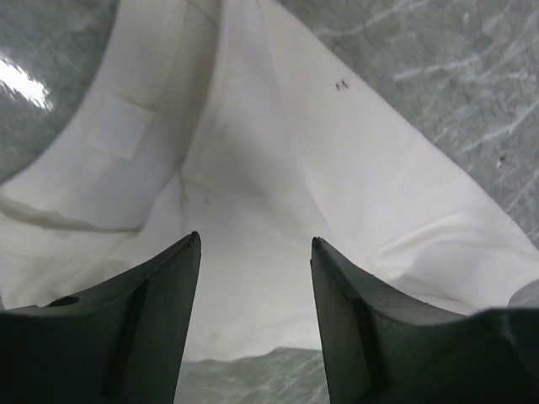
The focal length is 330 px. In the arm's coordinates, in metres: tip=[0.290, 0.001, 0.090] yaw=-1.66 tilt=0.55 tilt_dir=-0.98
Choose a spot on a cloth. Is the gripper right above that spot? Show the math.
Cloth: pixel (264, 159)
Spot straight below the gripper: (207, 173)
Gap right in the image ~ 0.040 m
Gap up in the image ~ 0.002 m
Image right, in the arm's axes = (cos(yaw), sin(yaw)) = (cos(-1.66), sin(-1.66)) = (-0.089, -0.996)
Image up, in the arm's axes = (-sin(yaw), cos(yaw)) = (0.996, -0.089)
Move = gap right * image right + gap up * image up = 0.040 * (-0.089, -0.996) + 0.002 * (0.996, -0.089) = (-0.002, -0.040) m
Goal = tip + move = (0.290, 0.001) + (-0.002, -0.040) = (0.288, -0.039) m
Distance to move = sqrt((-0.002)**2 + (-0.040)**2) = 0.040 m
Lined up (within 0.02 m)? 0.040 >= 0.02, so no
